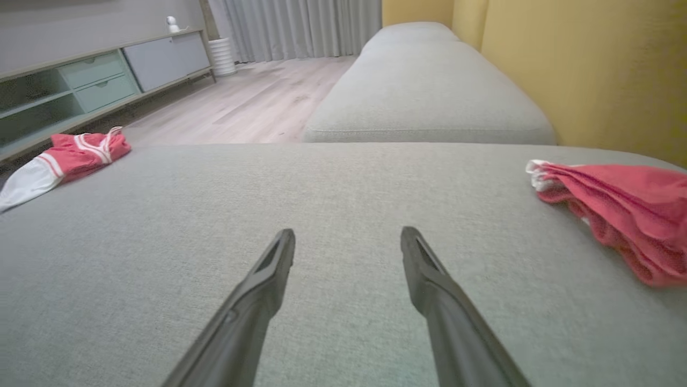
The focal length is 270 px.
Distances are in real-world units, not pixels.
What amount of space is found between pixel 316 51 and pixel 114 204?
3.72 m

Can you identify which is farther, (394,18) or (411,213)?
(394,18)

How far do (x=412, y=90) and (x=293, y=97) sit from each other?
161.8 centimetres

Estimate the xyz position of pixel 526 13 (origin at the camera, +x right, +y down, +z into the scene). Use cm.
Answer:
(54.8, -60.6, 76.1)

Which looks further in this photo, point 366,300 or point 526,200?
point 526,200

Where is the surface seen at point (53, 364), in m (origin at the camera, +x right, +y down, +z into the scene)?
(-0.224, 0.115, 0.189)

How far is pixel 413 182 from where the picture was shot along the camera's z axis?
30.7cm

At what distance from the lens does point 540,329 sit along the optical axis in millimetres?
171

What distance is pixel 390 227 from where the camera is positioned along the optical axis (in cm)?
25.1

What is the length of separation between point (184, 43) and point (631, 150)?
3.08m

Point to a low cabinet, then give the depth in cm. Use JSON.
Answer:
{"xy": [80, 80], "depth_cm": 158.8}

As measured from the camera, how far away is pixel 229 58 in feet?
9.77

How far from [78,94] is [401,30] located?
83.96 inches

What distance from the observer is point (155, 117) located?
2028mm

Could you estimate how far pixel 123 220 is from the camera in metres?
0.31

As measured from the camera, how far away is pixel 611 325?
16.8 cm

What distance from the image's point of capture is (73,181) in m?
0.43

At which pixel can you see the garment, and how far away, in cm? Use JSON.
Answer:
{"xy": [617, 210], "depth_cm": 19.1}

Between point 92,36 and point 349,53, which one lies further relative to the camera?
point 349,53
